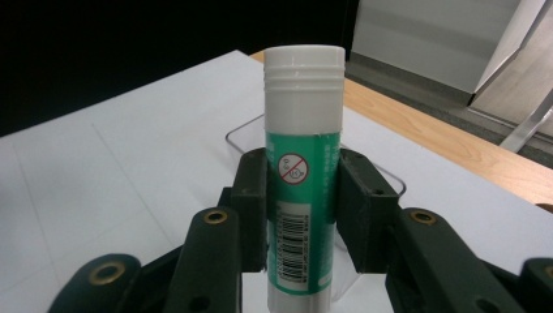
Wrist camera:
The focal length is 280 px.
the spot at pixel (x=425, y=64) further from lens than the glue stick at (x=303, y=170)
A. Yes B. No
A.
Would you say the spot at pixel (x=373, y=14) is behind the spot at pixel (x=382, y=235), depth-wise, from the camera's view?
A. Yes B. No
A.
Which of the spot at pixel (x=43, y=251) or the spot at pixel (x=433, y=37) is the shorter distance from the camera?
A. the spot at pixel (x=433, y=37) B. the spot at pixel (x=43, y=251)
B.
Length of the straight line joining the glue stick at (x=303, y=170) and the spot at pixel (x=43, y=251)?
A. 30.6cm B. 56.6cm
A.
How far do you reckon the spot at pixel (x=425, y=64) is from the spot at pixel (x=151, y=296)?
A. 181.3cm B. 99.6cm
A.
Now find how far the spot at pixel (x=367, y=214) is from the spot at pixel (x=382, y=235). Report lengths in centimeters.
0.7cm
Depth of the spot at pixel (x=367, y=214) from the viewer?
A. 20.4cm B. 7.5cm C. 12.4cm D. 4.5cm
B.
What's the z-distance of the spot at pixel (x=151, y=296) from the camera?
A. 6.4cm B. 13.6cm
A.
